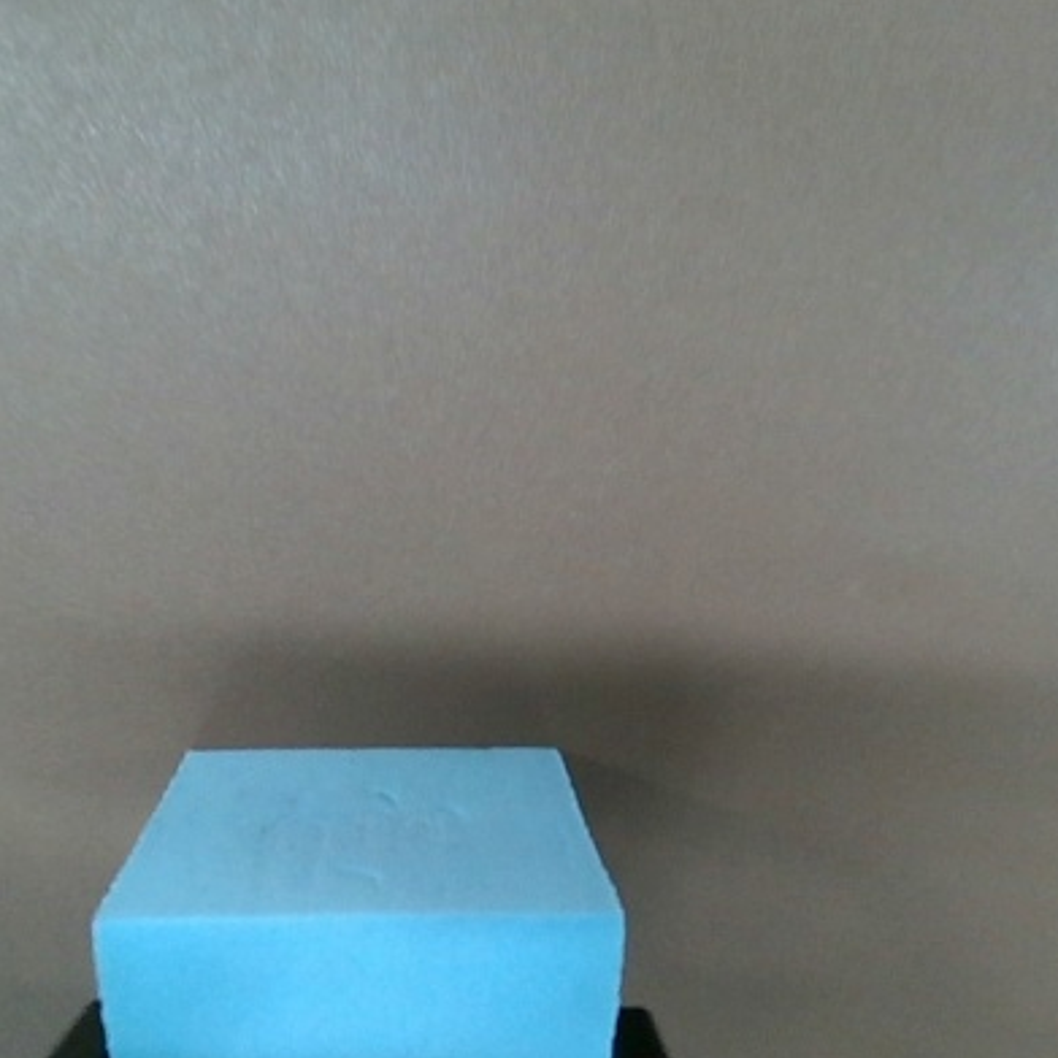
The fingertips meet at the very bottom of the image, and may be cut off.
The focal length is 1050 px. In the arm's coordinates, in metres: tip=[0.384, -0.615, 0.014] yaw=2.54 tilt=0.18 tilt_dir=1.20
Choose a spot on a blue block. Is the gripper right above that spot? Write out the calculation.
Blue block: pixel (353, 1018)
Where the gripper would land: (370, 1046)
Offset right in the image ≈ -0.001 m
Offset up in the image ≈ 0.027 m
Image right, in the arm's axes = (cos(yaw), sin(yaw)) = (cos(2.54), sin(2.54)) = (-0.824, 0.566)
Image up, in the arm's axes = (-sin(yaw), cos(yaw)) = (-0.566, -0.824)
Move = offset right × image right + offset up × image up = -0.001 × (-0.824, 0.566) + 0.027 × (-0.566, -0.824) = (-0.014, -0.023) m
Goal = tip + move = (0.384, -0.615) + (-0.014, -0.023) = (0.370, -0.638) m
Length of the move = √((-0.014)² + (-0.023)²) = 0.027 m
Lined up (within 0.02 m)? 0.027 ≥ 0.02, so no
